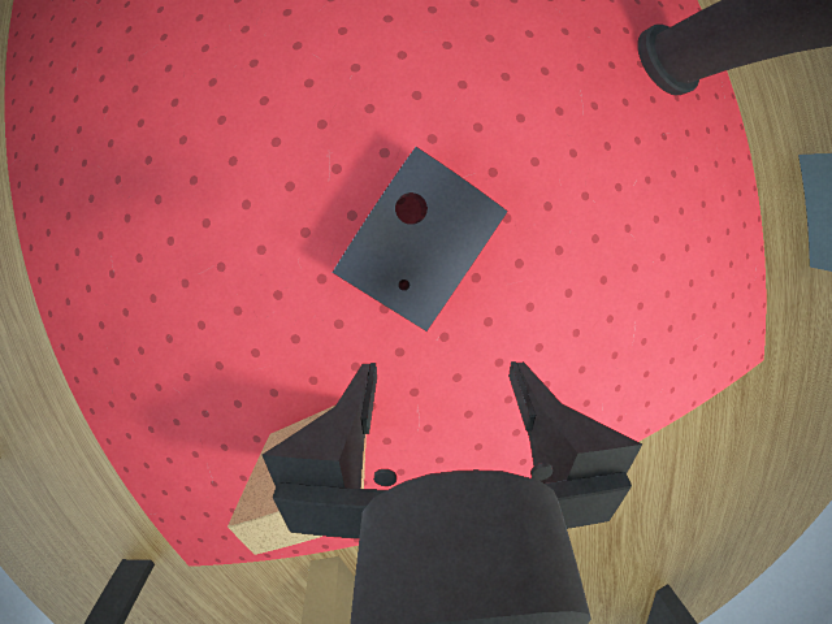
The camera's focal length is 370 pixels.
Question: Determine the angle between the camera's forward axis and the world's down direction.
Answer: 14 deg

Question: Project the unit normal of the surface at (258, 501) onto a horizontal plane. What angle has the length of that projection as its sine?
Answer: 90 deg

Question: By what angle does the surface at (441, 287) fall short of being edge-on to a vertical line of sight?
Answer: 90 deg

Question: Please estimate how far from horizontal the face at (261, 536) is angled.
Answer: 0 deg

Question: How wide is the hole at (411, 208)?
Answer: 2.5 centimeters

